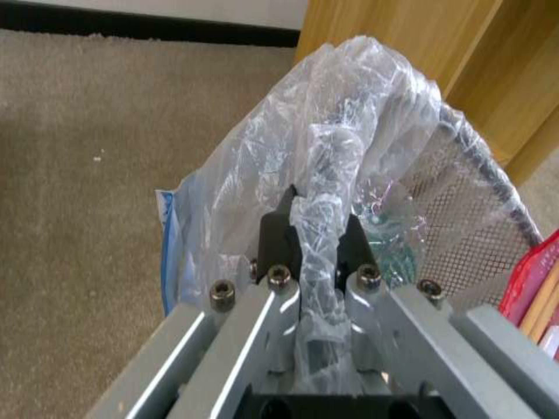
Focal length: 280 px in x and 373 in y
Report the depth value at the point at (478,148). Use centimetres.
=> approximately 18.3 cm
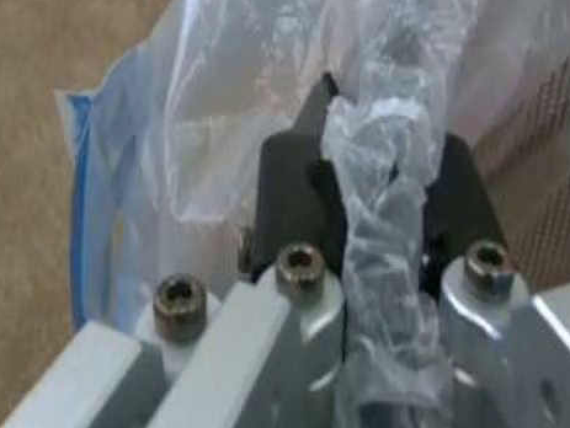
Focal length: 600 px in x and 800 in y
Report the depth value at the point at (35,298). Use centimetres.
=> approximately 56.2 cm
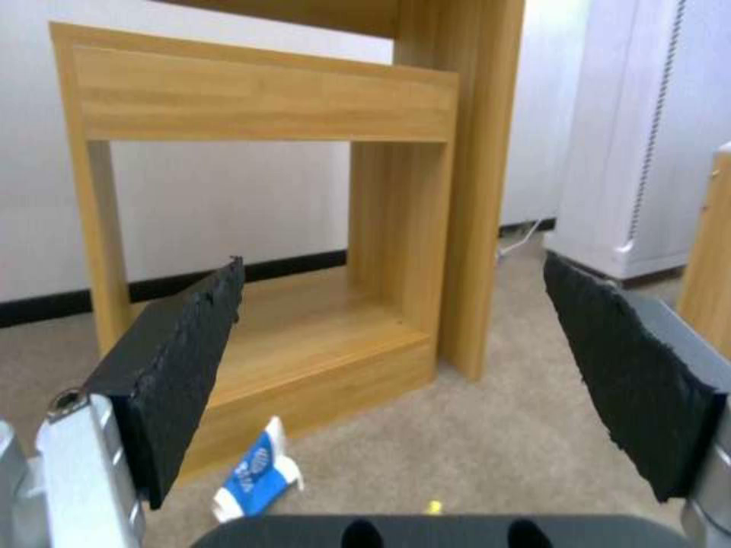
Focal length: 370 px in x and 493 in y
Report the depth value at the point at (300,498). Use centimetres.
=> approximately 53.6 cm
